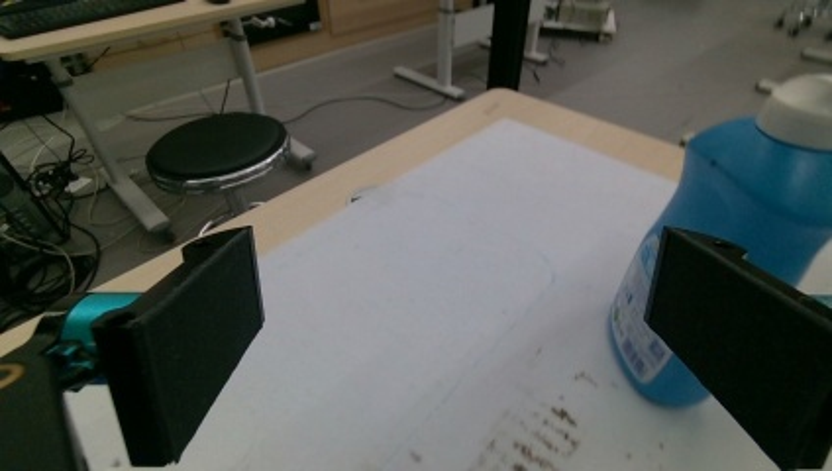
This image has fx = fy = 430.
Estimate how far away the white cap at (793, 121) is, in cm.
17.9
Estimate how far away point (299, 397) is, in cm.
26.7
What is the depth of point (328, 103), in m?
1.869
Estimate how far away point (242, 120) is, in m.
1.018
